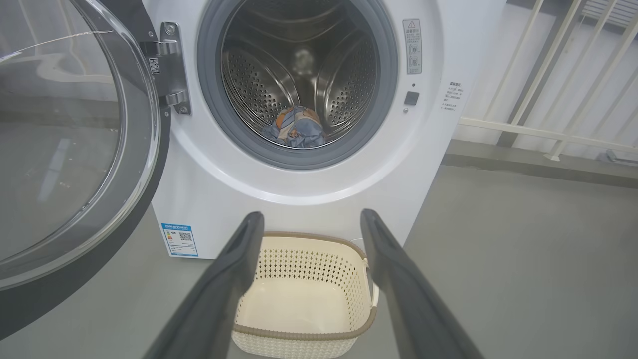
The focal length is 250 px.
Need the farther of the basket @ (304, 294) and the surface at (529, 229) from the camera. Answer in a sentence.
Of the basket @ (304, 294) and the surface at (529, 229), the one with the larger depth is the surface at (529, 229).
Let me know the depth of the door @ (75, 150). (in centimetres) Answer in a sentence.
The door @ (75, 150) appears at a camera distance of 24.9 centimeters.
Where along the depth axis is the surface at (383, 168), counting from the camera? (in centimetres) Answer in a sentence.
The range from the camera to the surface at (383, 168) is 48.5 centimeters.
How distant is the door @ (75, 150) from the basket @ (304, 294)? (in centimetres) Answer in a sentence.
From the basket @ (304, 294) to the door @ (75, 150) it is 49.9 centimeters.
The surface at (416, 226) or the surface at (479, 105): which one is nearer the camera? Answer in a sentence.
Between the surface at (479, 105) and the surface at (416, 226), the nearer to the camera turns out to be the surface at (416, 226).
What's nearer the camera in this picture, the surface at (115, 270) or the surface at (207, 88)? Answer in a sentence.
Of the surface at (115, 270) and the surface at (207, 88), the shallower in depth is the surface at (207, 88).
